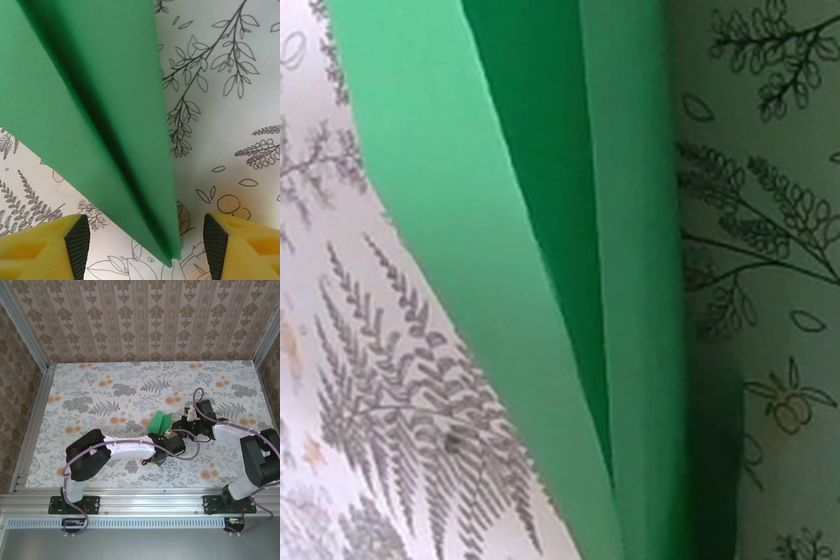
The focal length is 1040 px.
the spot at (x=710, y=420) depth = 18 centimetres.
dist the spot at (x=600, y=309) to the spot at (x=710, y=415) = 8 centimetres.
the spot at (x=600, y=309) depth estimate = 11 centimetres.
measured depth of the spot at (x=438, y=359) = 27 centimetres.
